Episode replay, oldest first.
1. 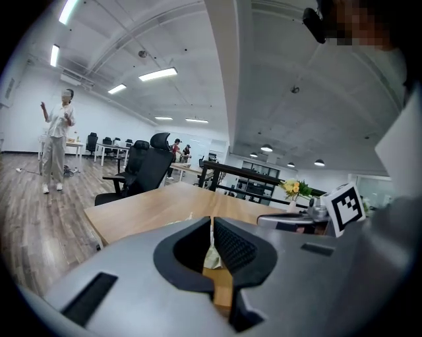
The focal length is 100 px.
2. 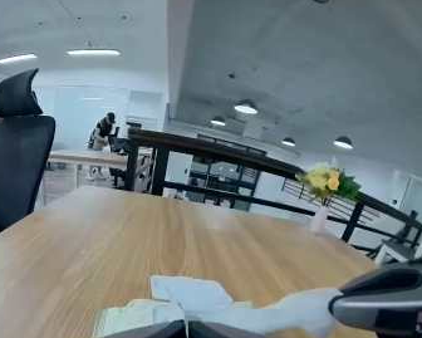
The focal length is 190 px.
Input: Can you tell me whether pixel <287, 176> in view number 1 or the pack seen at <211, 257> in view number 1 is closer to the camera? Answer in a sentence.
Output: Between pixel <287, 176> in view number 1 and the pack seen at <211, 257> in view number 1, the one closer to the camera is the pack seen at <211, 257> in view number 1.
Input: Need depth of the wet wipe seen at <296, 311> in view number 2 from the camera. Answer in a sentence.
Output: The estimated depth of the wet wipe seen at <296, 311> in view number 2 from the camera is 14 cm.
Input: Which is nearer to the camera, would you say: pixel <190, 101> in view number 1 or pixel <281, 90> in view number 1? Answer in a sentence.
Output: The nearer to the camera, of pixel <190, 101> in view number 1 and pixel <281, 90> in view number 1, is pixel <281, 90> in view number 1.
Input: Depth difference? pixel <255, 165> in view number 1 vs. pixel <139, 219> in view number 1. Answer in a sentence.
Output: The front-to-back separation from pixel <139, 219> in view number 1 back to pixel <255, 165> in view number 1 is 601 cm.
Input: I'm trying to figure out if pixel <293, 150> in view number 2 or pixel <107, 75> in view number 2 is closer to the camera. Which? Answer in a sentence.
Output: From the camera's viewpoint, the closer of pixel <293, 150> in view number 2 and pixel <107, 75> in view number 2 is pixel <107, 75> in view number 2.
